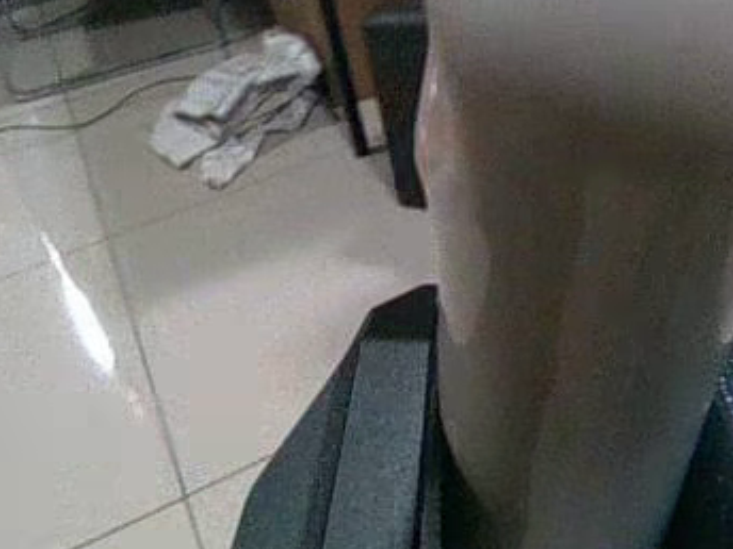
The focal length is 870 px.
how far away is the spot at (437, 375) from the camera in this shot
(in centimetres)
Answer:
The depth of the spot at (437, 375) is 6.8 cm.
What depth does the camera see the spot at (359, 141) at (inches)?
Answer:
The range from the camera to the spot at (359, 141) is 50.9 in.
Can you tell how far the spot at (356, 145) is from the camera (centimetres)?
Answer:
The distance between the lens and the spot at (356, 145) is 129.2 cm.
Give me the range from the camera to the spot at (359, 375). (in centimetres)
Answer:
Along the camera's viewing axis, the spot at (359, 375) is 7.1 cm out.
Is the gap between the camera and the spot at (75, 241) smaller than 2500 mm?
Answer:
yes
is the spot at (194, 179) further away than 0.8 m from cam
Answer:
yes
